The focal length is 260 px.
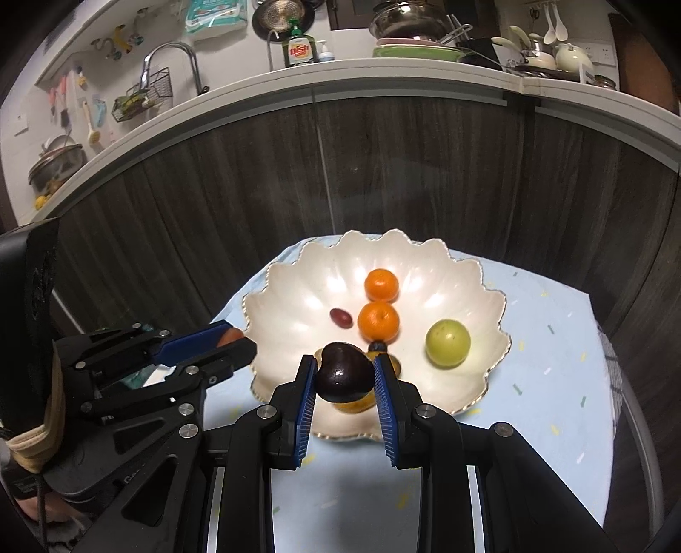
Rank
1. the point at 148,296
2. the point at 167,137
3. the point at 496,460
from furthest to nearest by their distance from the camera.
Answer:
the point at 148,296
the point at 167,137
the point at 496,460

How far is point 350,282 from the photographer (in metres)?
0.366

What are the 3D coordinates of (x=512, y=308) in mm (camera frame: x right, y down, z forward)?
(233, 21, 311)

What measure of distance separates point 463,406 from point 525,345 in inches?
6.43

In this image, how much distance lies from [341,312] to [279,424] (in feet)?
0.796

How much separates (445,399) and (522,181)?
20.93 inches

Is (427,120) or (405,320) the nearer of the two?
(405,320)

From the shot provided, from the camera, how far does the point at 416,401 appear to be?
0.279 feet

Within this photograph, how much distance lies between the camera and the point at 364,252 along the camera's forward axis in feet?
1.202

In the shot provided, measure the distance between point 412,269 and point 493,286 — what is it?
0.132m

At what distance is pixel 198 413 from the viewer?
90 mm

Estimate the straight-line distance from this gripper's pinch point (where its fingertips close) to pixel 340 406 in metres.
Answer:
0.114

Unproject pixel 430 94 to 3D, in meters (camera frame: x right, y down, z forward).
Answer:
(0.159, -0.369, 0.365)

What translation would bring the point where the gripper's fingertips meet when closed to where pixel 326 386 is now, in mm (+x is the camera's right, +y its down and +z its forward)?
(-9, 3, -22)

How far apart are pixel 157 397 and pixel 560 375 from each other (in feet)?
1.199

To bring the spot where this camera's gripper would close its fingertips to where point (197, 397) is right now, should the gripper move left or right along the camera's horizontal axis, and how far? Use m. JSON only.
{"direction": "left", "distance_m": 0.067}

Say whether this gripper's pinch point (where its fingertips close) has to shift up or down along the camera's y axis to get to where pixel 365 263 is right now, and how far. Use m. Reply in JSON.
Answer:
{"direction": "up", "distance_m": 0.078}

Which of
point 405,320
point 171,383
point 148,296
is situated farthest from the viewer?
point 148,296

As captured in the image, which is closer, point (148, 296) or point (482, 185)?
point (482, 185)

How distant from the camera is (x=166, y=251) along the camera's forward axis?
55.0 centimetres

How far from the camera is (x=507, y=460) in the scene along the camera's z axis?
0.051 metres

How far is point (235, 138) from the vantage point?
1.327ft

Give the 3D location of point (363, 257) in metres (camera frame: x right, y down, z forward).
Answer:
(0.027, -0.049, 0.367)

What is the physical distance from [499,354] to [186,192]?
1.996ft

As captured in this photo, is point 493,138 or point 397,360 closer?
point 397,360

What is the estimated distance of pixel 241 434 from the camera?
0.214 ft

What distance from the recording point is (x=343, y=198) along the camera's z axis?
19.95 inches
